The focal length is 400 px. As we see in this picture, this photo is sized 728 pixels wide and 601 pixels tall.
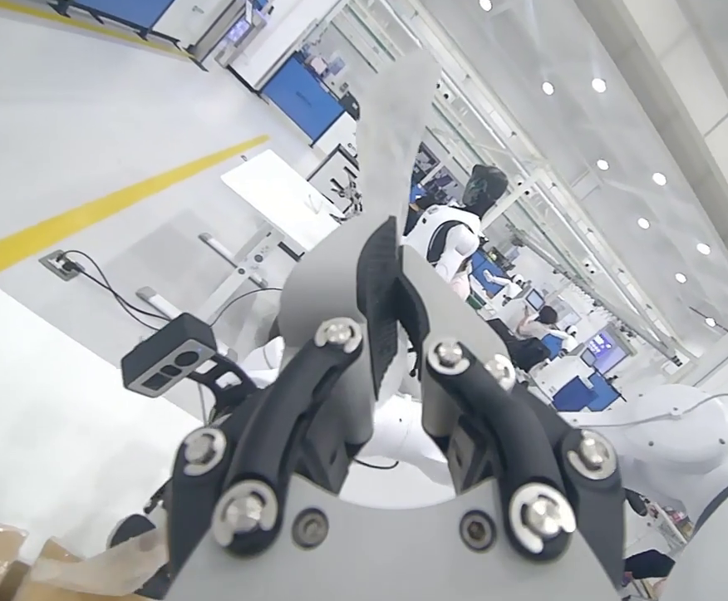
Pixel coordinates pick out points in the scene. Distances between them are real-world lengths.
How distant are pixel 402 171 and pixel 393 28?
6957 millimetres

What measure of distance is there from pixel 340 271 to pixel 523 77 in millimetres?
6738

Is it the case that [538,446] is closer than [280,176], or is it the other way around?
[538,446]

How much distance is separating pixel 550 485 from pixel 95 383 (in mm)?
664

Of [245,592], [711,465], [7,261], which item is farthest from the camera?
[7,261]

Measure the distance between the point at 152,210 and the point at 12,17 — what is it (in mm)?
1668

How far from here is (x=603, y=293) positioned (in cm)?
585.5

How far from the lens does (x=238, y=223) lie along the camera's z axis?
2.856 metres

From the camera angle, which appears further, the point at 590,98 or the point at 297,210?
the point at 590,98

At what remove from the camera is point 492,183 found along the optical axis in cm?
182.6

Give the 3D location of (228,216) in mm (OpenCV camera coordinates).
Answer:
(-953, -593, 2813)

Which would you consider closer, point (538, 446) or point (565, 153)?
point (538, 446)

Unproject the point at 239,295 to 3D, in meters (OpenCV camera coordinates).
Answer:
(-0.678, -0.029, 2.234)

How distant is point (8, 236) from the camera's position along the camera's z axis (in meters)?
1.422

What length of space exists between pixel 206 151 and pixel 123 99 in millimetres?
690

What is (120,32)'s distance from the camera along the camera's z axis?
358.9cm

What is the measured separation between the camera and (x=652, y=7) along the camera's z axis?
10.856ft

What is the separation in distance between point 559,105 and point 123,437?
6.554 meters

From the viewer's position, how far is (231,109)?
4670mm

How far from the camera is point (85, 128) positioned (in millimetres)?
2204

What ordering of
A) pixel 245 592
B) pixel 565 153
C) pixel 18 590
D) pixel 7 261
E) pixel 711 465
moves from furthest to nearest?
pixel 565 153 → pixel 7 261 → pixel 711 465 → pixel 18 590 → pixel 245 592

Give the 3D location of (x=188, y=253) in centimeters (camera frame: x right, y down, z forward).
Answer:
(-94.6, -25.1, 217.5)

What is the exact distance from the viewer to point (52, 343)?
576 millimetres
